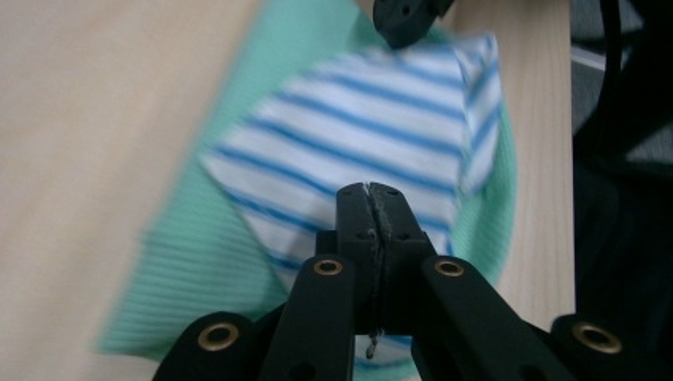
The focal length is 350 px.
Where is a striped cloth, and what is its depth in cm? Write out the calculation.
Pixel: (384, 118)
Edge pixels: (225, 191), (496, 132)
Apparent size = sqrt((496 - 225)^2 + (191 - 132)^2) = 277 px
True size ≈ 12.5 cm
Depth = focal length * true size / apparent size = 350 * 12.5 / 277 = 15.8 cm
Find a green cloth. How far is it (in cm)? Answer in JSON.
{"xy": [203, 273], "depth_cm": 13.3}
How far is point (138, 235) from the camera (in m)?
0.135
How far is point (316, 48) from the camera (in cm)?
18.6
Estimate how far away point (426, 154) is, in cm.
15.3
